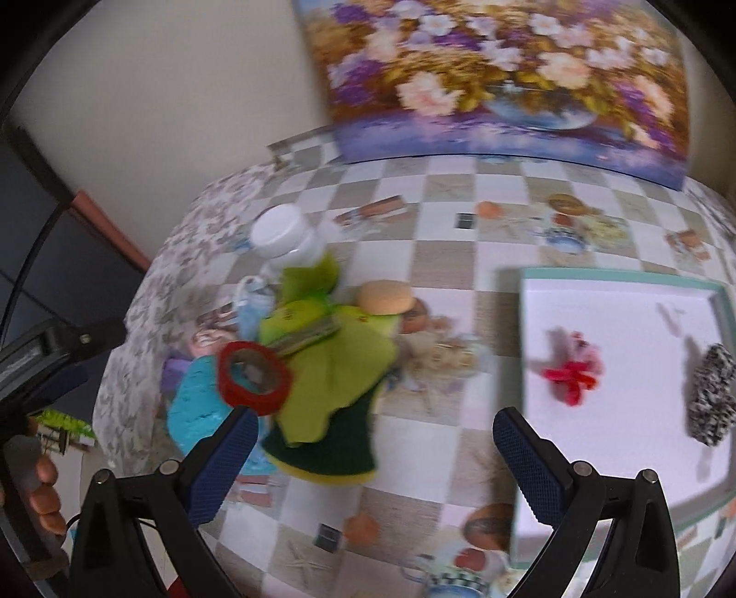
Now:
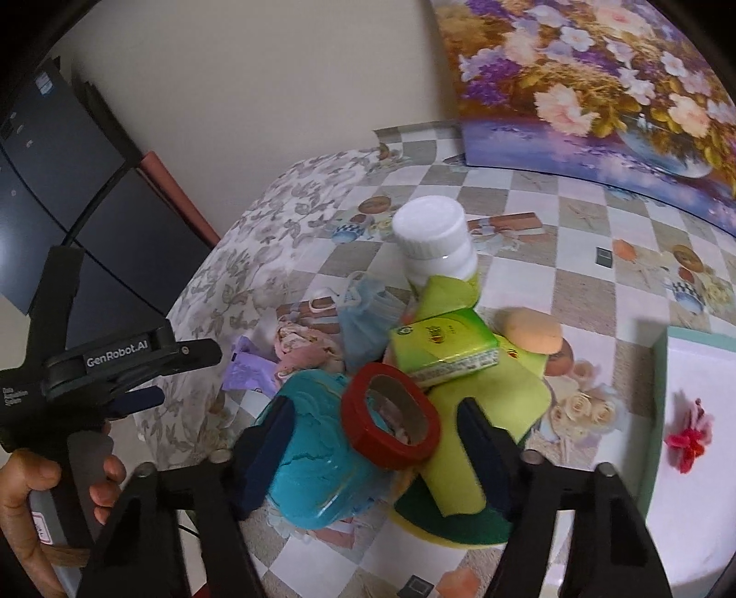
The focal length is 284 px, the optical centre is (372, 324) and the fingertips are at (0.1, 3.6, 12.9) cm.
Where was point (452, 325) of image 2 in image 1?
[303, 304]
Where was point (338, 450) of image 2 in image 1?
[219, 408]
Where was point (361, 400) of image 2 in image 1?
[226, 368]
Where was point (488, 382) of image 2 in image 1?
[336, 344]
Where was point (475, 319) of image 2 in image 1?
[323, 297]
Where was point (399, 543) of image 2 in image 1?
[304, 495]
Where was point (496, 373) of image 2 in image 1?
[344, 337]
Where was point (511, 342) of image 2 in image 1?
[362, 310]
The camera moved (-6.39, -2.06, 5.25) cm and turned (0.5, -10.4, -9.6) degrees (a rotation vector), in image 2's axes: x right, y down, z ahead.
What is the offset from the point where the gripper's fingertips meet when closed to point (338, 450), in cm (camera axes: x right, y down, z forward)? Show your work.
In image 1: (219, 408)
Lens distortion: too large to triangulate
Depth by eye ≈ 13.0 cm
Right of the camera ≈ -1.7 cm
Down from the camera ≈ 6.2 cm
Offset = (right, down, depth) - fingertips = (-1.7, 6.2, 13.0) - (0.1, 3.6, 12.9) = (-1.8, 2.6, 0.1) cm
If I closed now, would that point be between the fingertips? no
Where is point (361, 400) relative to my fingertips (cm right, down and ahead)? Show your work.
In image 1: (226, 368)
Lens distortion: too large to triangulate
Depth by eye ≈ 13.0 cm
Right of the camera = (x - centre x) * depth / focal length = (361 - 372) * 13.0 / 284 = -0.5 cm
Down from the camera = (y - centre y) * depth / focal length = (400 - 324) * 13.0 / 284 = 3.5 cm
Offset = (right, down, depth) - fingertips = (-0.5, 3.5, 13.0) - (0.1, 3.6, 12.9) = (-0.6, -0.1, 0.1) cm
If I closed now, would that point be between the fingertips? yes
